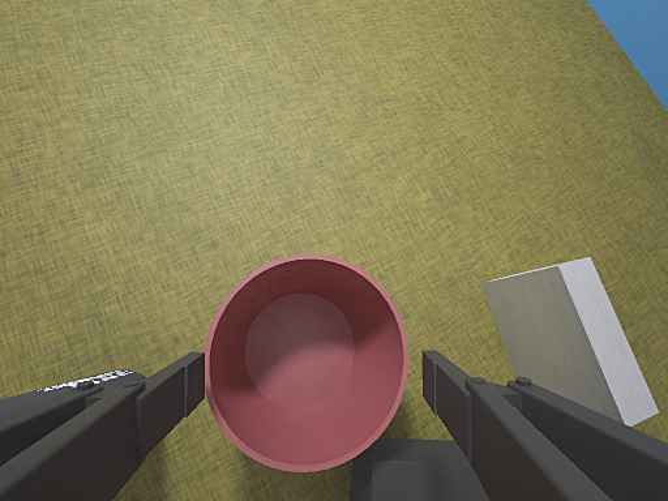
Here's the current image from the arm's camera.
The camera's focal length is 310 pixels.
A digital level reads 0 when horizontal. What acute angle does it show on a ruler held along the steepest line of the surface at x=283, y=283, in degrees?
72
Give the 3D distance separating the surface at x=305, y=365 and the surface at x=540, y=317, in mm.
175
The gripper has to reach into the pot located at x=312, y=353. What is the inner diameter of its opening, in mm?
108
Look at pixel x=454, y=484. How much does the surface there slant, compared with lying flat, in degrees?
0
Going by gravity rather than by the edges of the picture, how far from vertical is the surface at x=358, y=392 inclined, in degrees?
18
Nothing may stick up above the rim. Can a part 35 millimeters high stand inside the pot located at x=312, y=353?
yes
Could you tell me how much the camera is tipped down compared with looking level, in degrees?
71
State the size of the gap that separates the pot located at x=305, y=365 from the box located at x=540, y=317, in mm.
112
